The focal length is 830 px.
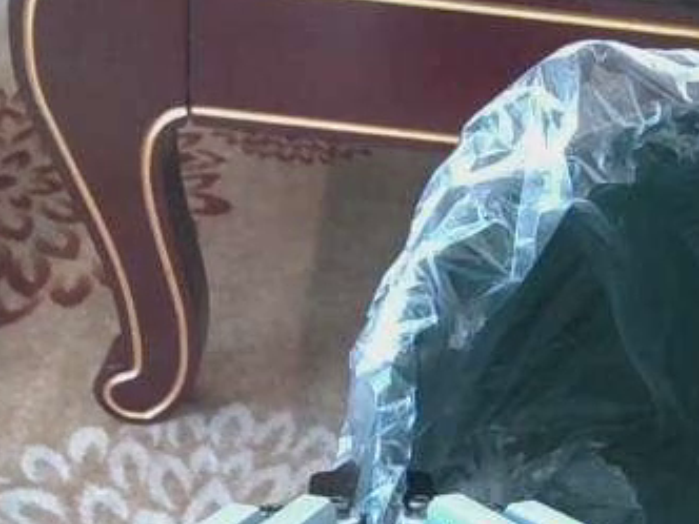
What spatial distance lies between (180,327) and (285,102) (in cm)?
24.1

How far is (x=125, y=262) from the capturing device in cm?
67.6

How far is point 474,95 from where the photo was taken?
0.548m

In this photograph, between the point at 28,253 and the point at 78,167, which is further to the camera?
the point at 28,253

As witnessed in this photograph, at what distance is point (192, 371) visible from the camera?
0.750 meters

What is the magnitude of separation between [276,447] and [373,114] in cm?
34.8

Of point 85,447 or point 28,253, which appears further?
point 28,253

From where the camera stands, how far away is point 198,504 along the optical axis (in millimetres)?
705

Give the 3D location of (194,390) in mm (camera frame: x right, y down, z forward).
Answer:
(-154, 128, 817)

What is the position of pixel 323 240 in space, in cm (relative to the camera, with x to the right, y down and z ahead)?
(-3.4, -2.6, 105.1)

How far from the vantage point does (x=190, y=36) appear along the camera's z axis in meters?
0.544

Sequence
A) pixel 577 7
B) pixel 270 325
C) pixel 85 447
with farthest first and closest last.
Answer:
pixel 270 325 > pixel 85 447 > pixel 577 7

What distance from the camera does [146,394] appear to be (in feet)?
2.485

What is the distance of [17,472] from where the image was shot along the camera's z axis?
0.711m

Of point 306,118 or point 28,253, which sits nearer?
point 306,118

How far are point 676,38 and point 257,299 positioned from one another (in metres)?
0.556

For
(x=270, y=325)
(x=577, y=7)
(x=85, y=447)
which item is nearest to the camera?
(x=577, y=7)

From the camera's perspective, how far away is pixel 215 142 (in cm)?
119.6

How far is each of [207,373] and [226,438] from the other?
0.090m

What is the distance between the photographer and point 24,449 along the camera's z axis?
0.732m

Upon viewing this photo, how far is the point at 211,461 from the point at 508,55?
17.36 inches

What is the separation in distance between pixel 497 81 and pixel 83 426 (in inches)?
19.38

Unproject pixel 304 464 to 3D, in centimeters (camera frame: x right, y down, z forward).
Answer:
(-4.2, 18.6, 75.3)
